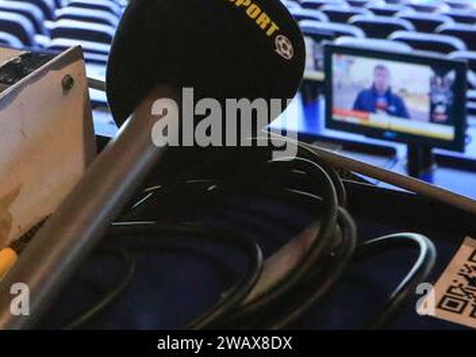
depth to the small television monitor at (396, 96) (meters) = 3.62
